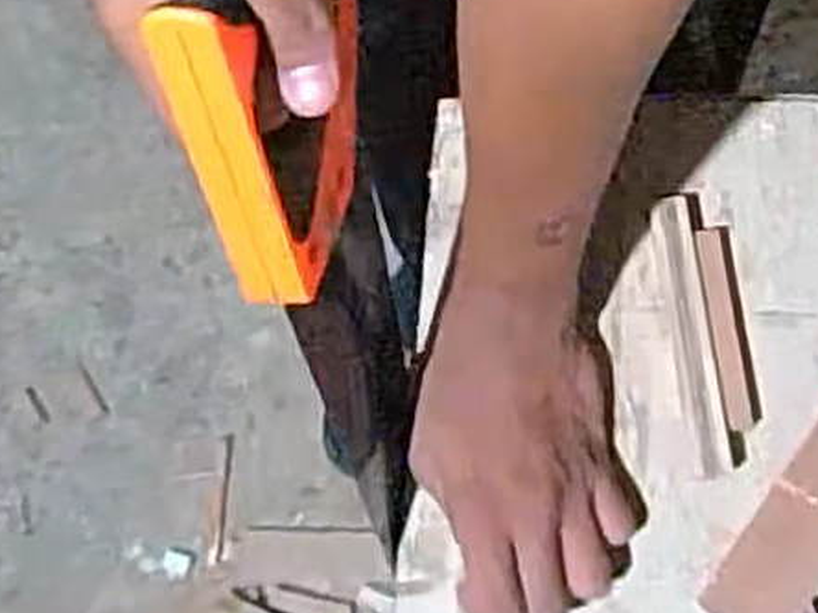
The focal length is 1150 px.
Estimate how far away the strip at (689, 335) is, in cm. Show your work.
Opposite edges: (670, 197), (714, 477)
True span: about 13.6 cm
Span in pixels = sqrt((714 - 670)^2 + (477 - 197)^2) = 283 px
Distance from the camera = focal length * true span / span in pixels = 1150 * 13.6 / 283 = 55.3 cm
